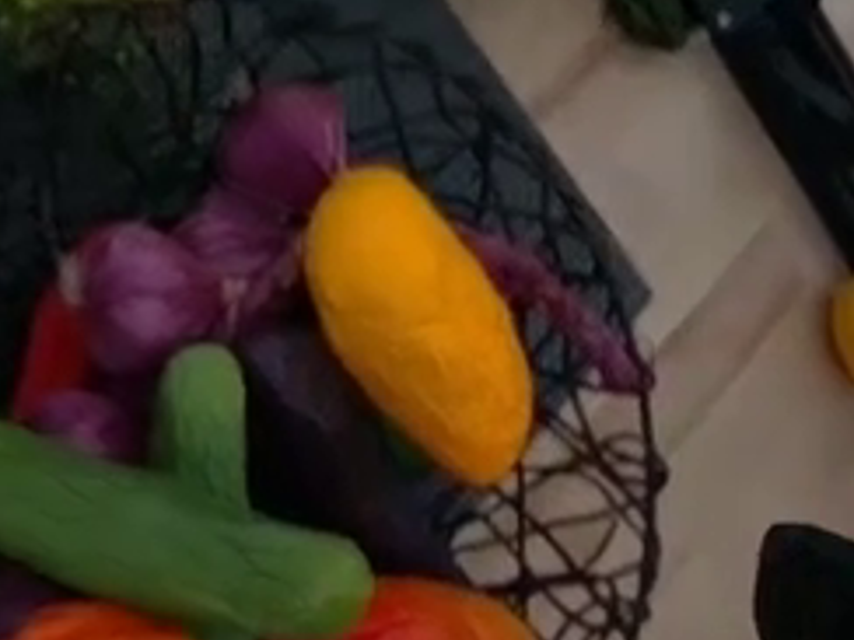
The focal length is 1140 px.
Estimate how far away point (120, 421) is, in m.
0.359
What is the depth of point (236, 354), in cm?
36.5
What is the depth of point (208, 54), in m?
0.412
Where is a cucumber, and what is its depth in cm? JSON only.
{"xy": [106, 526], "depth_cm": 31.2}
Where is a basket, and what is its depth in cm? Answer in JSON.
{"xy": [43, 148], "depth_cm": 40.1}
